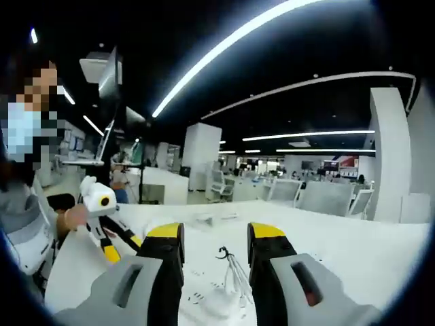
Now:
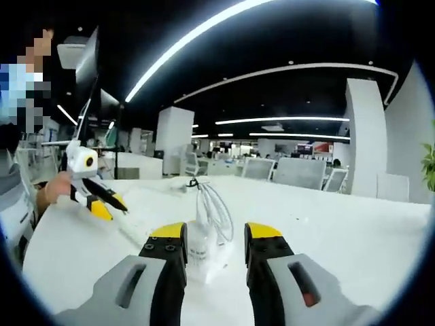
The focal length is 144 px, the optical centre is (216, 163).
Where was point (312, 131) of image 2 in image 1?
[338, 145]
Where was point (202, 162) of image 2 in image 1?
[229, 180]
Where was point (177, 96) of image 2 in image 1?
[204, 113]
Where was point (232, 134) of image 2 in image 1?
[259, 151]
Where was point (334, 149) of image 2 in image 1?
[360, 163]
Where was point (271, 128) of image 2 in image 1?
[298, 144]
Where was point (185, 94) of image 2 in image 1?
[212, 111]
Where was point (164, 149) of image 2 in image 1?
[190, 165]
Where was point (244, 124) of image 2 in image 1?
[271, 140]
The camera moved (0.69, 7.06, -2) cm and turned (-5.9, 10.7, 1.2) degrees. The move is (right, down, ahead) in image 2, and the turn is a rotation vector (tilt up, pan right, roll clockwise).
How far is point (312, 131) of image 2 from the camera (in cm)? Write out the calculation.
Match in image 1: (338, 145)
Lens distortion: too large to triangulate
Depth ≈ 411.5 cm
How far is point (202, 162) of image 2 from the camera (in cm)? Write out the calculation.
Match in image 1: (229, 180)
Lens distortion: small
Without the rotation = (229, 180) rotated by (5.9, -10.7, -1.2) degrees = (202, 165)
Disparity in y = 165 − 162 = 3 px, too small to triangulate
Depth ≈ 354.3 cm
